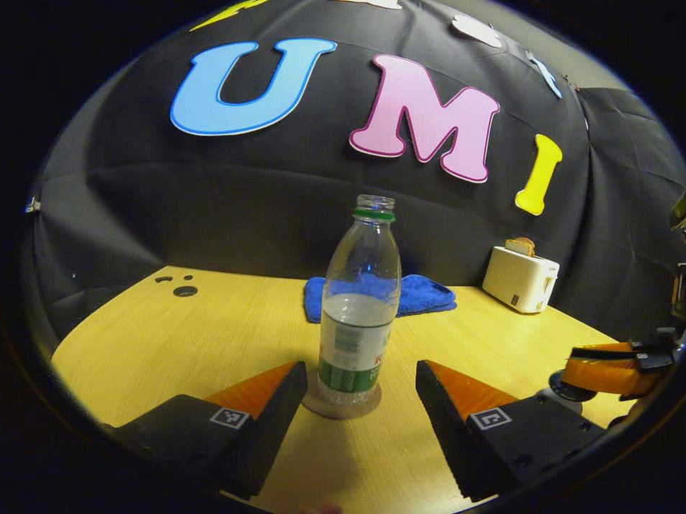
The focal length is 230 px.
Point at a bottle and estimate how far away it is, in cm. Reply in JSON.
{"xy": [361, 293], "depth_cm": 16.6}
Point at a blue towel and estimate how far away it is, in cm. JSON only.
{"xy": [428, 297], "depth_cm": 49.7}
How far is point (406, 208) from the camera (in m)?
0.51
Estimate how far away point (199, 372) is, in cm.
21.9
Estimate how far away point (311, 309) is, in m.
0.40
